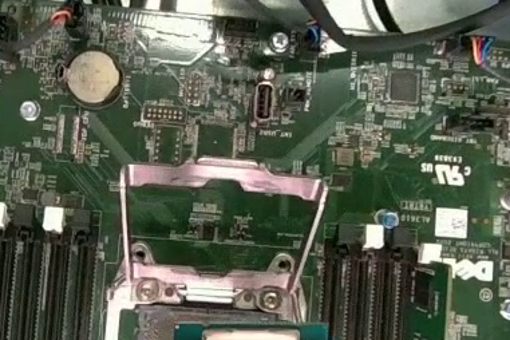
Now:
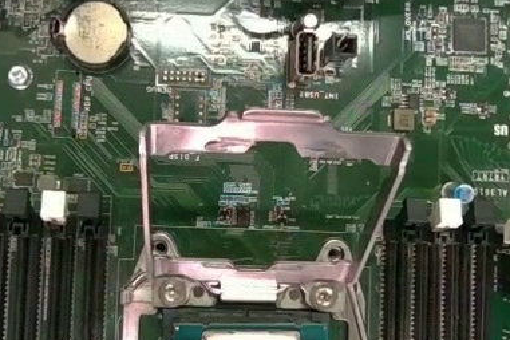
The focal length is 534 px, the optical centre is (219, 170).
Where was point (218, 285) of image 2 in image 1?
[185, 287]
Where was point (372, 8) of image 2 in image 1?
[324, 62]
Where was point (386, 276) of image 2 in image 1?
[324, 285]
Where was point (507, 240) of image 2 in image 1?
[420, 260]
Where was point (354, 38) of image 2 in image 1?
[304, 89]
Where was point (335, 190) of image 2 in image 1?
[286, 213]
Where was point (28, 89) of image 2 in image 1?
[36, 120]
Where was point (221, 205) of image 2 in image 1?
[191, 221]
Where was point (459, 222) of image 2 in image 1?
[381, 244]
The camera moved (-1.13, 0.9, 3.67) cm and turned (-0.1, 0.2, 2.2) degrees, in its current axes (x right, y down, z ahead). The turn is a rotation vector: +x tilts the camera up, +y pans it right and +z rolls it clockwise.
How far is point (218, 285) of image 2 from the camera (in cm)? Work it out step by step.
Match in image 1: (185, 287)
Lens distortion: small
Without the rotation = (185, 287) rotated by (0.1, -0.2, -2.2) degrees = (188, 287)
Disparity in x = 188 - 218 = -30 px
Pixels from centre = 188 - 219 = -31 px
Depth = (focal length · move right - pixels from centre · move ahead) / disparity = (534 · (-1.13) - (-31) · 3.67) / (-30) = (-603.42 - (-113.77)) / (-30) = -489.65 / (-30) = 16.3 cm
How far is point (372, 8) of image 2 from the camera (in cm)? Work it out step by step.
Match in image 1: (324, 62)
Lens distortion: small
Without the rotation = (324, 62) rotated by (0.1, -0.2, -2.2) degrees = (318, 57)
Disparity in x = 318 - 372 = -54 px
Pixels from centre = 318 - 219 = 99 px
Depth = (focal length · move right - pixels from centre · move ahead) / disparity = (534 · (-1.13) - 99 · 3.67) / (-54) = (-603.42 - 363.33) / (-54) = -966.75 / (-54) = 17.9 cm
